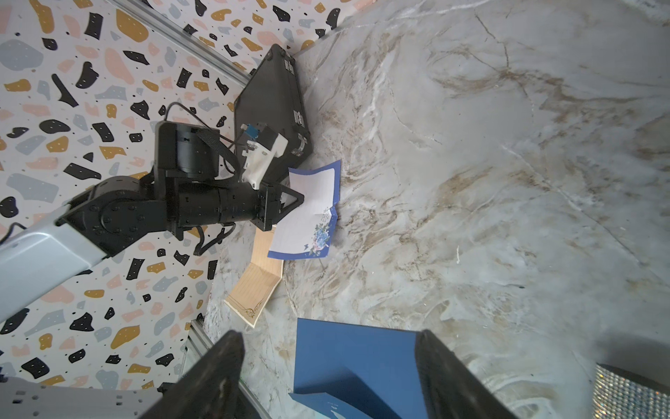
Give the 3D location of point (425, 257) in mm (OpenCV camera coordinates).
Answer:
(114, 55, 279)

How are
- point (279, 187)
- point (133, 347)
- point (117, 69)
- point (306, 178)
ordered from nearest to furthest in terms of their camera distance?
point (279, 187) → point (306, 178) → point (117, 69) → point (133, 347)

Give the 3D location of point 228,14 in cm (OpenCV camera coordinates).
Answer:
(-24.1, -42.5, 55.3)

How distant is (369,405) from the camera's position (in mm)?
286

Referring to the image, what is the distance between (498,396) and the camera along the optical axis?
8.32 inches

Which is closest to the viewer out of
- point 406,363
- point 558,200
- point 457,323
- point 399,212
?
point 558,200

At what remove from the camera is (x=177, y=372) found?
2.267 ft

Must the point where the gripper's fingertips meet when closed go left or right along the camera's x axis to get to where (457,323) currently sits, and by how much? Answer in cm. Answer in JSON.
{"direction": "right", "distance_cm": 13.2}

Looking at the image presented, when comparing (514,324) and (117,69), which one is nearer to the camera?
(514,324)

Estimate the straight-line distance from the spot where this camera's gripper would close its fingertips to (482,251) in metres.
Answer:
0.215

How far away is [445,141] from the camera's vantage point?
0.292 m

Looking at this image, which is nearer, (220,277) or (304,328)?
(304,328)

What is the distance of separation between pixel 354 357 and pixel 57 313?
672 mm

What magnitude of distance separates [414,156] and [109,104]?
710mm

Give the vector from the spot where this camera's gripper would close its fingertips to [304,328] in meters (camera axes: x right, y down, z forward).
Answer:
(-0.044, 0.135, 0.294)

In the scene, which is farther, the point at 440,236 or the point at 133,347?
the point at 133,347

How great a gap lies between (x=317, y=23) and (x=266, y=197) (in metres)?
0.422

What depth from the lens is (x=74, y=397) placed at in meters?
0.306

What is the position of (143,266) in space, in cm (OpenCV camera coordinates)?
(-49.5, 14.4, 62.4)

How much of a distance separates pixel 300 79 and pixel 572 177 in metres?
0.523

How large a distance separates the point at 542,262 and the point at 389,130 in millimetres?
233

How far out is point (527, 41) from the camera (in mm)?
253

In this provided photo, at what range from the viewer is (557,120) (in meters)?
0.222

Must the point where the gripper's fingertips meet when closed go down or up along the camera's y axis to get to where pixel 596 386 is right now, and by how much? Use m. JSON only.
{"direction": "down", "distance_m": 0.065}

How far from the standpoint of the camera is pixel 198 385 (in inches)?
2.61

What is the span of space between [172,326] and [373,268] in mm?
669

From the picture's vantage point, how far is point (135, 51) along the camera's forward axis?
58.8 cm
